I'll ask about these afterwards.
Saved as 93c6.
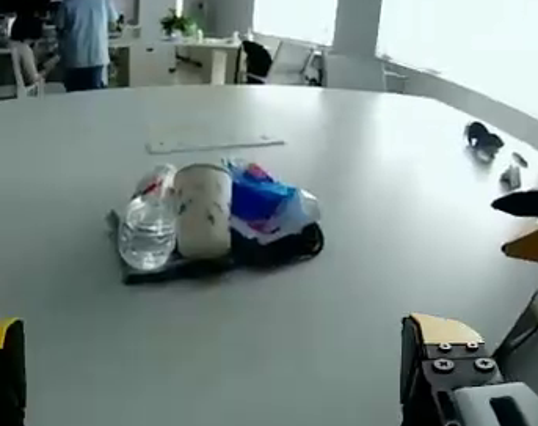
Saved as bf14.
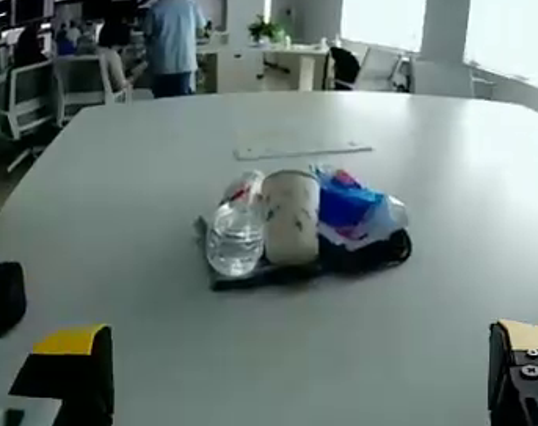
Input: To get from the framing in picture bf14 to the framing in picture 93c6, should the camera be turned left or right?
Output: Right
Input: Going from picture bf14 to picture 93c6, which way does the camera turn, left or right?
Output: Right
